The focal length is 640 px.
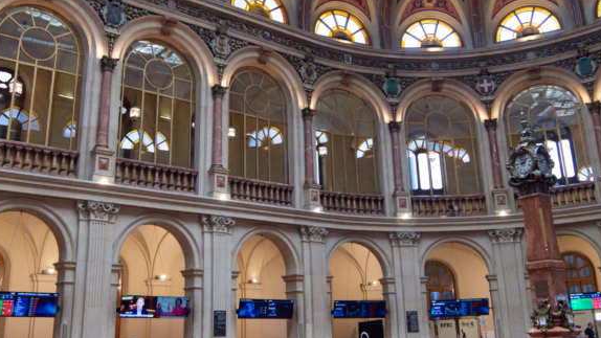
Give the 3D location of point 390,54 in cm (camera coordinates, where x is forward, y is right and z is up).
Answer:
(2262, 318, 410)

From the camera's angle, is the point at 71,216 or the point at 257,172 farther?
the point at 257,172

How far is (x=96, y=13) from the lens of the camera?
1689cm

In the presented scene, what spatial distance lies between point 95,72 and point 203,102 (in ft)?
10.7

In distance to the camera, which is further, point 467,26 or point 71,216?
point 467,26

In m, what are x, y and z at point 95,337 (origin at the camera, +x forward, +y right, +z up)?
(15.12, -4.76, -3.88)

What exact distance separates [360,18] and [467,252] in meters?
9.62

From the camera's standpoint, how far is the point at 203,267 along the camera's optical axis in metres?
17.3

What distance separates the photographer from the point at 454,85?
2301 cm

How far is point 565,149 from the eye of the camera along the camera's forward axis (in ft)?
72.0

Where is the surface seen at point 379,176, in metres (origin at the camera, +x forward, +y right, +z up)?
(22.10, 2.71, -0.22)

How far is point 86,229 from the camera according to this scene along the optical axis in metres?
15.5

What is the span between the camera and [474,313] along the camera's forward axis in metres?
21.4

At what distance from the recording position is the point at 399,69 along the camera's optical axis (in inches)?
903

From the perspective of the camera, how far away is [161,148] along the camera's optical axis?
18.1 m

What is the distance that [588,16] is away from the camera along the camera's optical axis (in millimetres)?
22053

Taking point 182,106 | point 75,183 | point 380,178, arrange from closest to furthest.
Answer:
point 75,183
point 182,106
point 380,178

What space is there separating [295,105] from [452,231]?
6758 mm

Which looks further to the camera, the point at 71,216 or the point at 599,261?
the point at 599,261

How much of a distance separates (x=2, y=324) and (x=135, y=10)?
30.7 ft

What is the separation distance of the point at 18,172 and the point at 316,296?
9.16 meters

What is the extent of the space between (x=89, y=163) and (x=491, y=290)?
43.5 feet

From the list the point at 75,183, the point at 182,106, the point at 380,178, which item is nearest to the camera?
the point at 75,183
